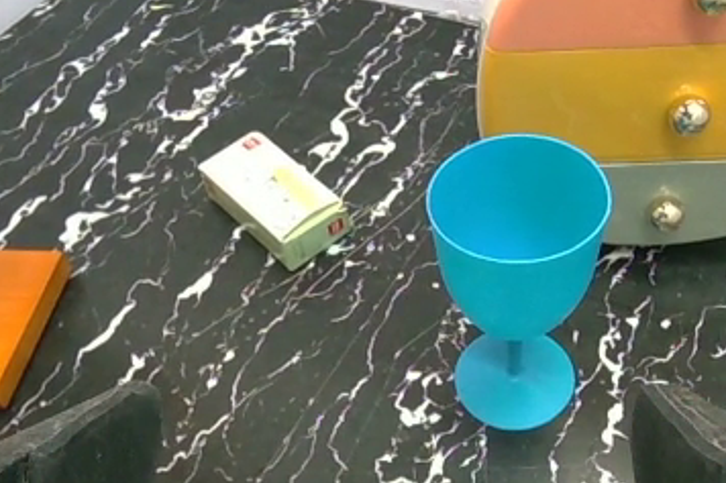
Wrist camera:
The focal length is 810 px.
**Question:** Hand placement for shoving the blue goblet toward the gripper: right or left side of it, from the camera's view? Return JSON.
**Answer:** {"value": "right"}

**Question:** Suppose the picture is rotated 270 degrees counterclockwise. Is the blue goblet then in the top or bottom half? Return JSON.
**Answer:** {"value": "bottom"}

